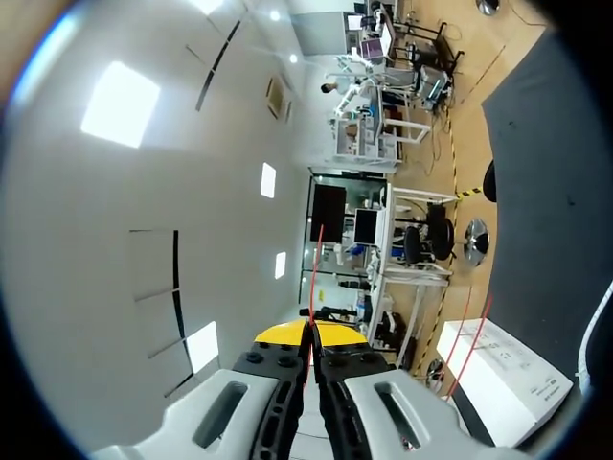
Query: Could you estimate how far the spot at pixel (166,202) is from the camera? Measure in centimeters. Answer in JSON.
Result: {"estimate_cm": 147}
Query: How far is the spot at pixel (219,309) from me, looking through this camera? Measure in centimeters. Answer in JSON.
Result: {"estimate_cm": 250}
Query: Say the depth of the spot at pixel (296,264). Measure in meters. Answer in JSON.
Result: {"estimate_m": 5.83}
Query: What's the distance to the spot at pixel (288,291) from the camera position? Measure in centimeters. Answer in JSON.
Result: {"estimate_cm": 558}
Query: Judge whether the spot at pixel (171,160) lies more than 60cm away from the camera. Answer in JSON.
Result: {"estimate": true}
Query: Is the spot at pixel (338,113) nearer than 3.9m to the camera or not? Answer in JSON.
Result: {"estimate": true}
